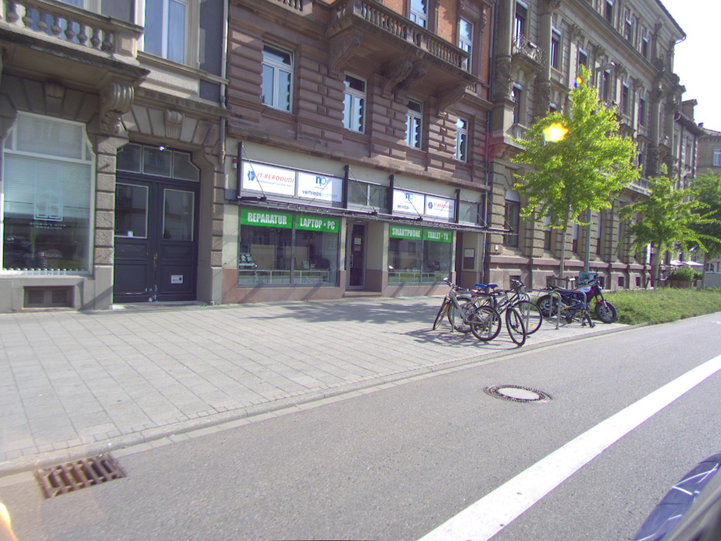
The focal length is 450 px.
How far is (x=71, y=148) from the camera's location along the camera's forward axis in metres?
9.17

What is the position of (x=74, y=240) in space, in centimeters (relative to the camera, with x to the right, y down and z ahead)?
(-746, -75, 1117)

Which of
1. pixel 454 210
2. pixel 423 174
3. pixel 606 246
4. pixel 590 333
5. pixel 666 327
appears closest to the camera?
pixel 590 333

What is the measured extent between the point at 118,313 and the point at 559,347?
348 inches

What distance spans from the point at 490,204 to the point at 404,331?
12.0m

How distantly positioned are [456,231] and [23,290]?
14.3m

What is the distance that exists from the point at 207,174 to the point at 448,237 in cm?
986

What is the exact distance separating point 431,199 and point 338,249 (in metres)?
4.75

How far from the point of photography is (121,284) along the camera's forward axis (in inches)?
407

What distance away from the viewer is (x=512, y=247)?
21.4 m

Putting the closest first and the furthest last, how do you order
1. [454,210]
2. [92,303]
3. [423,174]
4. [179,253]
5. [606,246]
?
[92,303], [179,253], [423,174], [454,210], [606,246]

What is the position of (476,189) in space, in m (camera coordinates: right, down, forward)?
(4.74, -3.23, 18.82)

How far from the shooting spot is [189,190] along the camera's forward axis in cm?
1135

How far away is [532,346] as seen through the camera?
28.1 ft

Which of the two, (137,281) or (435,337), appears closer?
(435,337)

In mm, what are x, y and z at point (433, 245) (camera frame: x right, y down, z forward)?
(2978, -1008, 18590)

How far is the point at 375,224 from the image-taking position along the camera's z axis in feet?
51.3

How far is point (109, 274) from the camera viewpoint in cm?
938

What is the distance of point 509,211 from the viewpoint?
70.6ft

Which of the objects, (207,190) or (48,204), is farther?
(207,190)

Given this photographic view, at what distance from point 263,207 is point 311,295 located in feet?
9.44

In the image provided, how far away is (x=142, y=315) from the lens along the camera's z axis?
8975 mm

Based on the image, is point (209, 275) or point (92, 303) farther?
point (209, 275)
